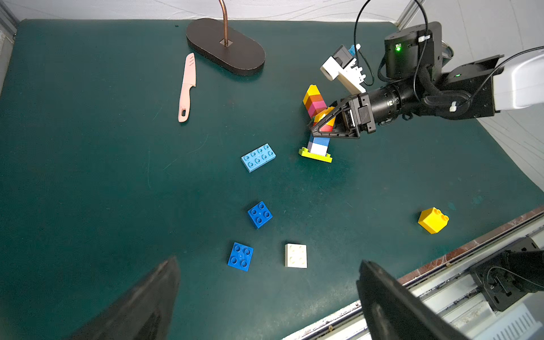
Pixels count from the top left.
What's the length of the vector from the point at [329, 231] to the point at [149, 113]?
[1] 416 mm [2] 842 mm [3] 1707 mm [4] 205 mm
1
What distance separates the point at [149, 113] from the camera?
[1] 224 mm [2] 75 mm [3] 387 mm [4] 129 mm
3
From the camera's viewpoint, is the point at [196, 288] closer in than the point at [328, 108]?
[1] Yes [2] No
1
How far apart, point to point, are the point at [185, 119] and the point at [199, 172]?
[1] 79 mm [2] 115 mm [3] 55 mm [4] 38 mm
2
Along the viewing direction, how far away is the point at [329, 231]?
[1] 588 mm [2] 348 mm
2
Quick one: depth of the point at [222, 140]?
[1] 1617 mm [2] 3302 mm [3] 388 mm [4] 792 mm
3
